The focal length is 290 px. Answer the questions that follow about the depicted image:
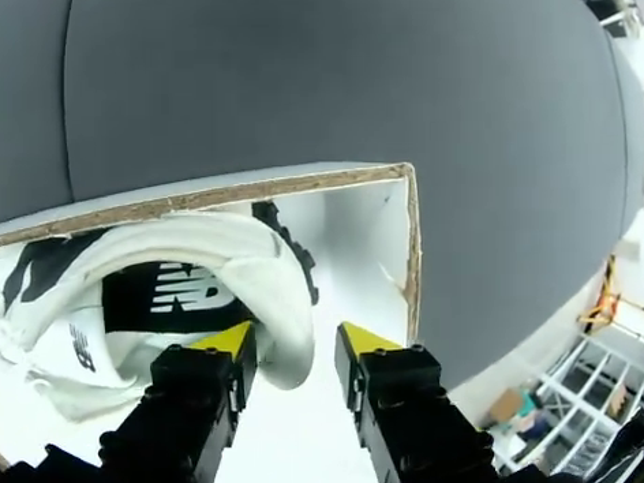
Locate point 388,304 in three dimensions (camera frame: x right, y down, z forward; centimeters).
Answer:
(3.1, 3.0, 13.0)

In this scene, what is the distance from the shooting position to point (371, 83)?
18.9 cm

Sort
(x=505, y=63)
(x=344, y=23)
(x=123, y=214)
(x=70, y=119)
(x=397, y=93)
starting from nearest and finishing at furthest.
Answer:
(x=123, y=214), (x=70, y=119), (x=344, y=23), (x=397, y=93), (x=505, y=63)

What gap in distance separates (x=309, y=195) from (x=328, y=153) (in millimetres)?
33

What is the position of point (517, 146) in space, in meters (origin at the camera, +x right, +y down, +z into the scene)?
(0.222, -0.099, 0.255)

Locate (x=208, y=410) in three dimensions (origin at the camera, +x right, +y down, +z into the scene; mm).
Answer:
(-30, 47, 64)

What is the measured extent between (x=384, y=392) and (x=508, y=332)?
36.9 centimetres

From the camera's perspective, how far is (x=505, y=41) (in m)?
0.22

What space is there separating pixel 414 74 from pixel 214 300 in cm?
21.9

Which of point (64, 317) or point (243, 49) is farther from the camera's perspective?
point (243, 49)

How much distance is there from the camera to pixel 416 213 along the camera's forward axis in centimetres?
10.8

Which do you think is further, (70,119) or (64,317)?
(70,119)

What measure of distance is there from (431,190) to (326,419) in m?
0.24

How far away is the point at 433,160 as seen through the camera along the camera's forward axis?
22.1 cm

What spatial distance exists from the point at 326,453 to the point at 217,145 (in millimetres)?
337

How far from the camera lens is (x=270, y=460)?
0.25 metres

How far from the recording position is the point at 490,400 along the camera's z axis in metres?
2.01

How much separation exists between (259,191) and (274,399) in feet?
0.71

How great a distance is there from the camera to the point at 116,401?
0.317 feet

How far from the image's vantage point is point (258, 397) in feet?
0.74

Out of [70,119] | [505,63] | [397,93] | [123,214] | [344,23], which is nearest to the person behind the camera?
[123,214]

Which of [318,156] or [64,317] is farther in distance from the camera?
[318,156]

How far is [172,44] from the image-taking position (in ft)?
0.45
